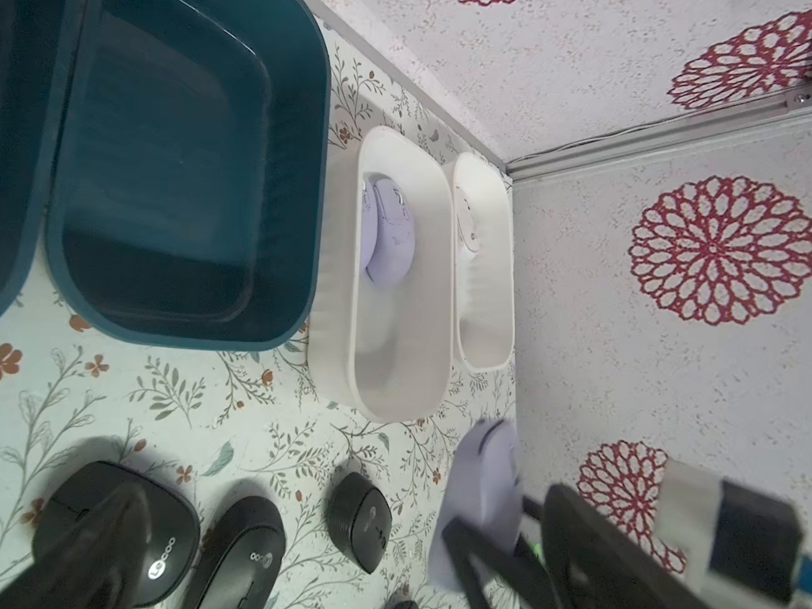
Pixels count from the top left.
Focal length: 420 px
Which horizontal and vertical shift centers the end effector on the black mouse at (356, 515) (cm)? Leave out the unit. Positive means right and up.
Answer: [0.6, -26.0]
Distance, please: fingertips to the smooth white plastic rectangular bin at (381, 333). (in cm) Leave out the unit.
Answer: 35.9
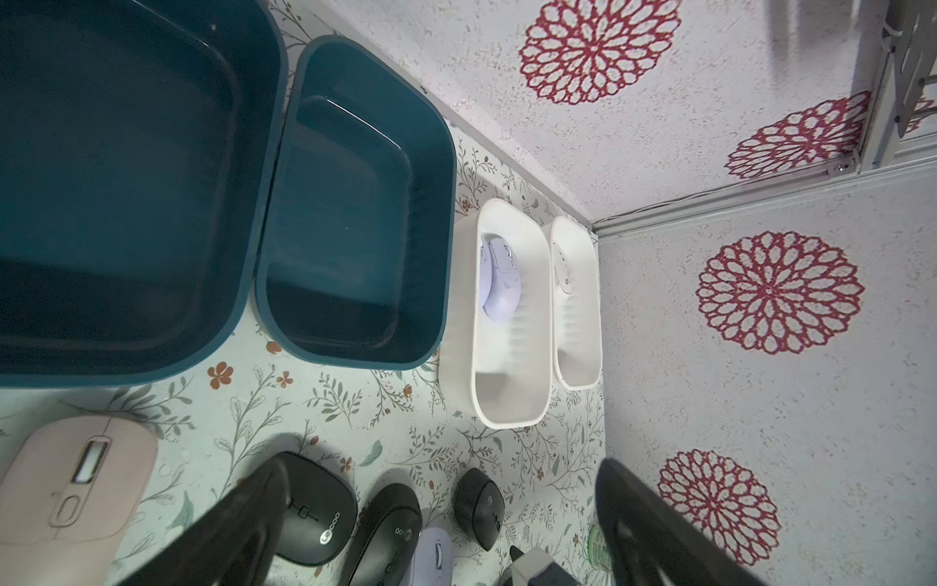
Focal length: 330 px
Which horizontal and vertical shift centers the end effector on the white mouse at (76, 477) (cm)? Leave out the unit. Positive means right and up.
Answer: [-18.9, -6.7]
Distance, please: fingertips to the black mouse at (476, 501). (in cm) Leave out the unit.
Answer: 31.9
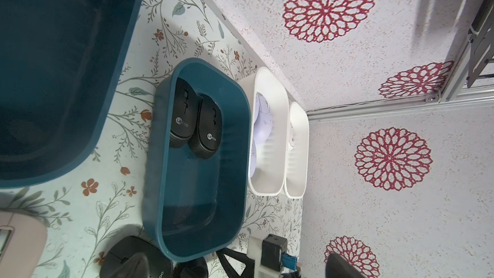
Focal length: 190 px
Distance, please: fingertips to the small teal bin at (195, 191). (in cm) Leave out the unit.
Answer: 23.5
